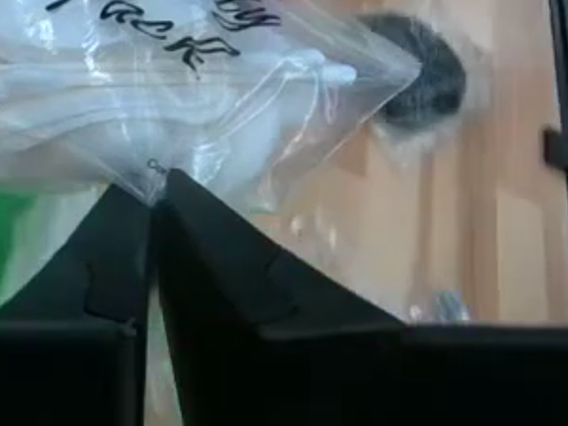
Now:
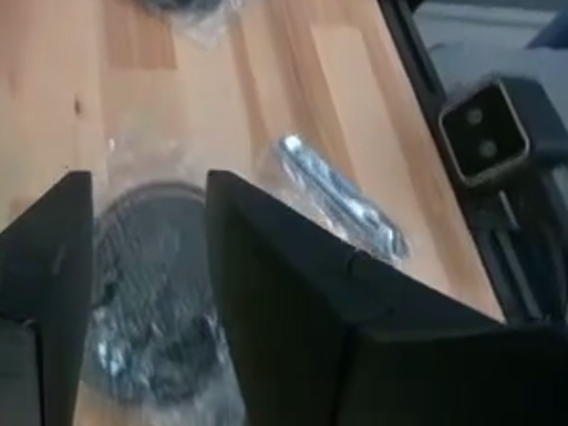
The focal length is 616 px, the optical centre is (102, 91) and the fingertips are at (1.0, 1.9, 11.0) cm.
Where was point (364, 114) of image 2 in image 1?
[524, 298]
